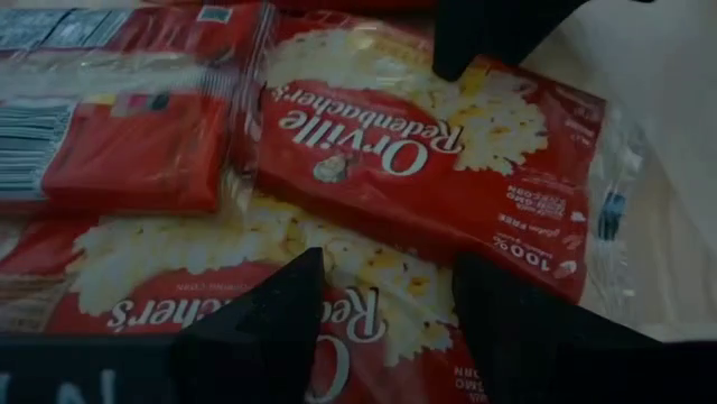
Projected onto the approach axis, the distance from the fingertips to the barcode at [34, 124] comes to 0.02m.
In the eye-in-hand camera, the up/down gap between the gripper's aim and the popcorn bag at [441, 164] is 0.03m up.
For the jaws to point directly at the barcode at [34, 124], the camera frame direction is up.
To line the gripper up with the packet at [108, 275], it needs to move 0.08m left.
Measured against the claw, the popcorn bag at [441, 164] lies right.
